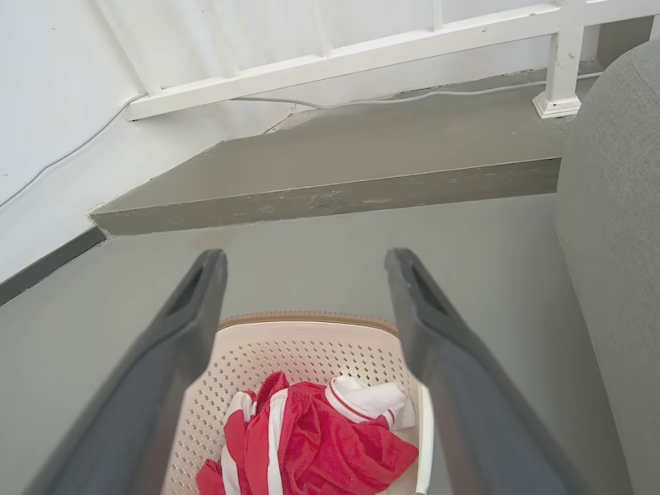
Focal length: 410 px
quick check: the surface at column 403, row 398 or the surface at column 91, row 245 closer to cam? the surface at column 403, row 398
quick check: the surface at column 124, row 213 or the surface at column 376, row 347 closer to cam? the surface at column 376, row 347
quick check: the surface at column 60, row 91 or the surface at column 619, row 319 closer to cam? the surface at column 619, row 319
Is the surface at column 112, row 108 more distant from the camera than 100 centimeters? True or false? false
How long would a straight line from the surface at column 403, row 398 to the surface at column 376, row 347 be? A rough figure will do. roughly 7 centimeters
